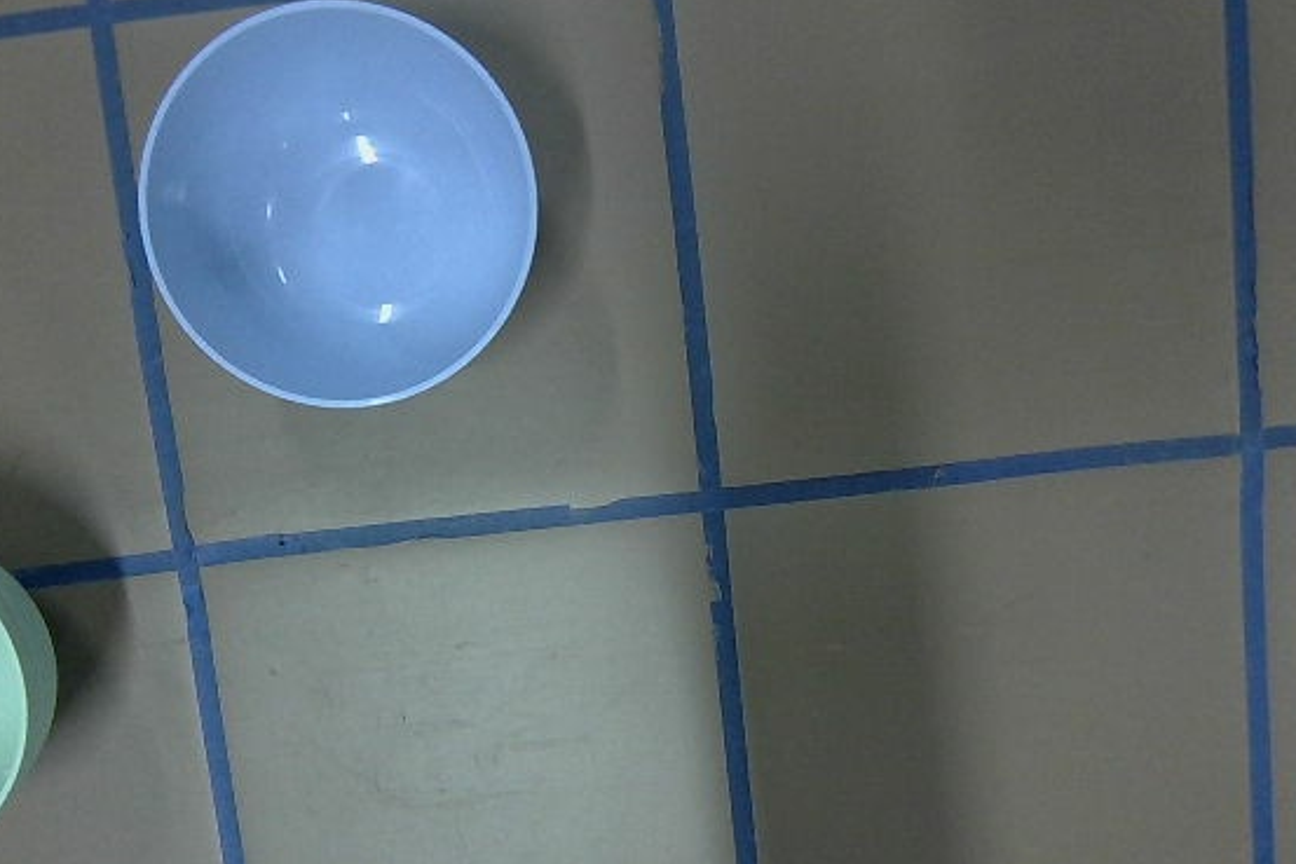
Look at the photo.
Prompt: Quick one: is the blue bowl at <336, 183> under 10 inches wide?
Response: Yes

